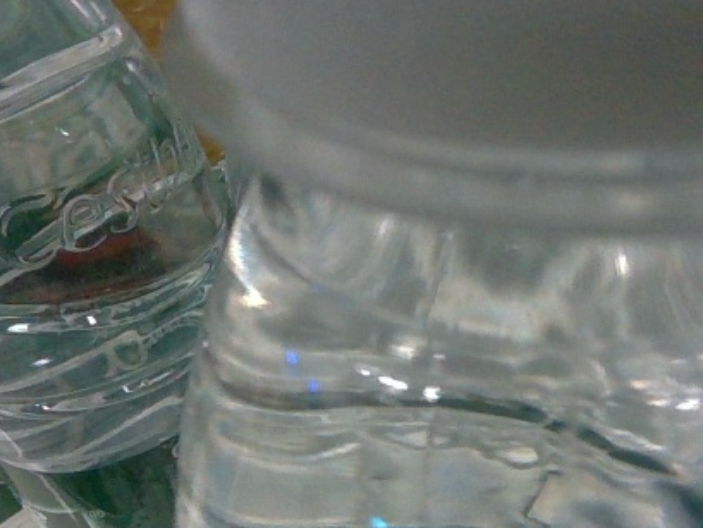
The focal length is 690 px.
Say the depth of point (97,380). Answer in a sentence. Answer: The camera sees point (97,380) at a depth of 4.8 inches.
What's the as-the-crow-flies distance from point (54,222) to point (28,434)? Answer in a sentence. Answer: Going straight from point (54,222) to point (28,434) covers 1.6 inches.
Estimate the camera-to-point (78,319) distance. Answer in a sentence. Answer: The z-distance from the camera to point (78,319) is 4.6 inches.
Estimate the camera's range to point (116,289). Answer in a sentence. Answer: From the viewpoint of this photo, point (116,289) is 4.6 inches away.
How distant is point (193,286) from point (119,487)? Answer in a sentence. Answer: distance from point (119,487) to point (193,286) is roughly 1.7 inches
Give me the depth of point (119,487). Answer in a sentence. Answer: The distance from the camera to point (119,487) is 5.3 inches.
